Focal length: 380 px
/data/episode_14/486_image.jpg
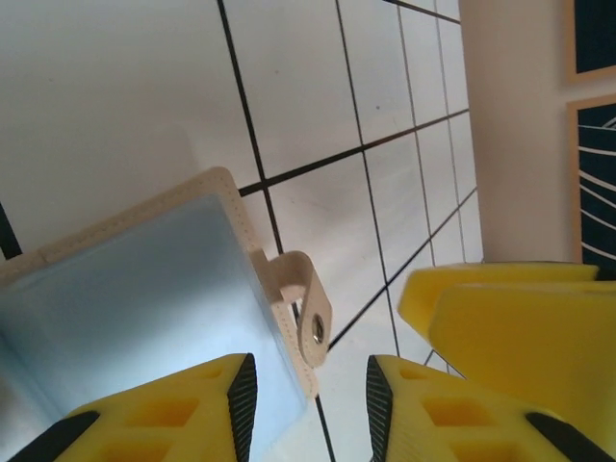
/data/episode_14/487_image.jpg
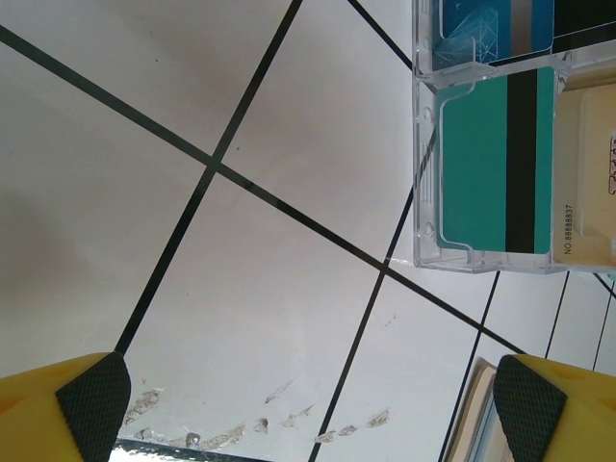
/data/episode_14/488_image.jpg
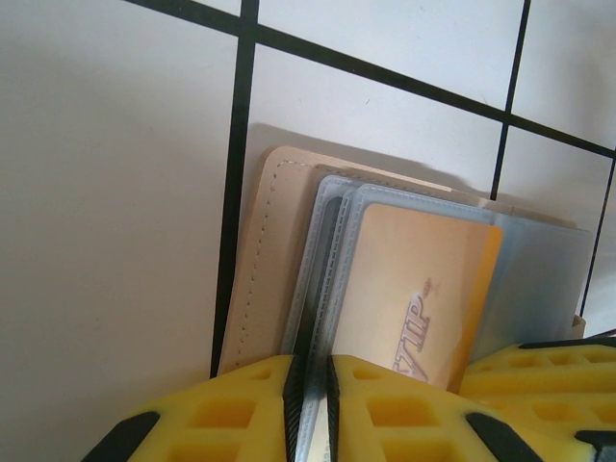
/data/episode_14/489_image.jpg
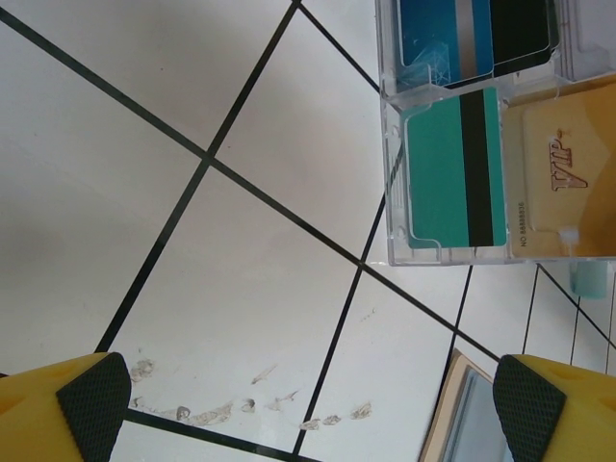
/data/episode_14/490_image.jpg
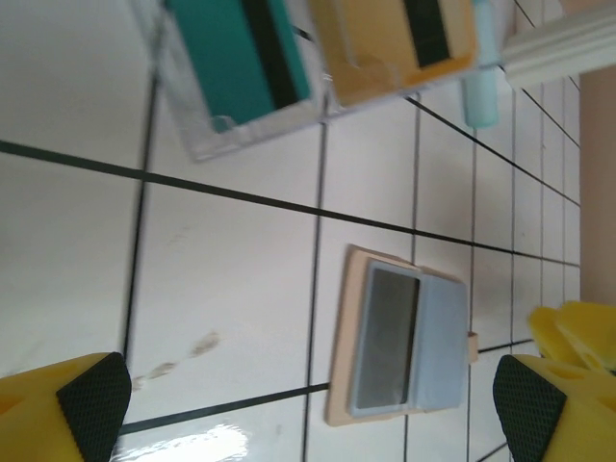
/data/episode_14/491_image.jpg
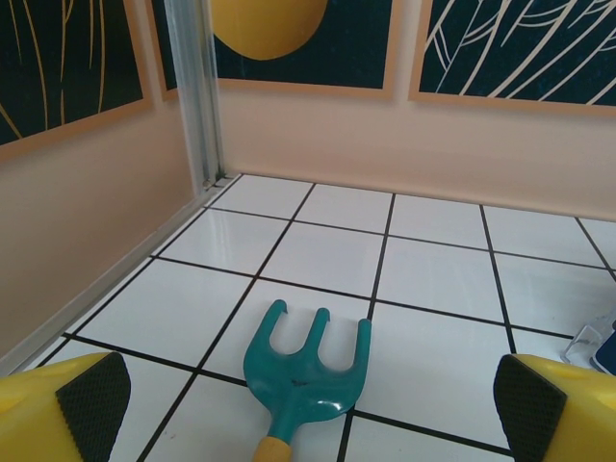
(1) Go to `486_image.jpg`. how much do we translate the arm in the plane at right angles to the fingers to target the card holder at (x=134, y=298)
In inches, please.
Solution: 2.2 in left, 0.1 in up
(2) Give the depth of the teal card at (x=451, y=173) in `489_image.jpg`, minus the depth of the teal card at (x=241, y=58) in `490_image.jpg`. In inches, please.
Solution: 2.4 in
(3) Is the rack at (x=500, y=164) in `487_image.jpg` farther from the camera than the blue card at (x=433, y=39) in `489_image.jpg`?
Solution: no
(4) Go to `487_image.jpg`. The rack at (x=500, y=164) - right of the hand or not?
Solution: yes
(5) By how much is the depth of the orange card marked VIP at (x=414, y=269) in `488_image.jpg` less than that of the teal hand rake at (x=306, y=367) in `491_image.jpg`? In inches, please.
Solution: 4.7 in
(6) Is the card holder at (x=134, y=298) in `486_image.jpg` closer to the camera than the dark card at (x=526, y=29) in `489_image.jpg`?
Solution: yes
